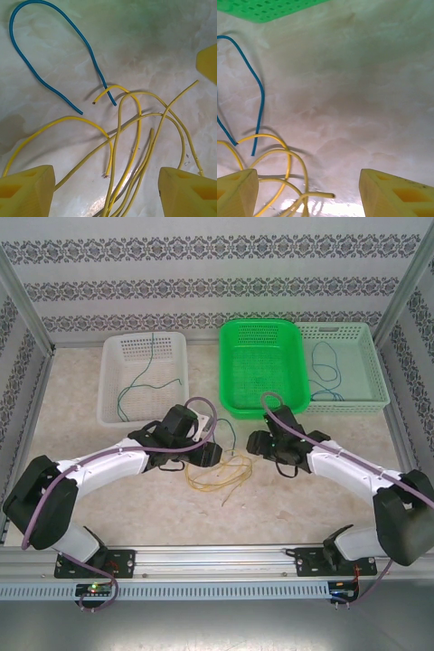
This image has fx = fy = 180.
Question: In the wrist cam view, is the green basket at [253, 9] up or down from where the gripper points, and by how much?
[A] up 84mm
[B] down 84mm
Answer: [A]

Question: From the tips of the fingers, how far forward along the approach axis is the green basket at [253, 9]?
[A] 88mm
[B] 53mm
Answer: [A]

Question: To get my fingers lined up with the green basket at [253, 9], which way and how far do I move sideways?
[A] right 42mm
[B] left 42mm
Answer: [B]

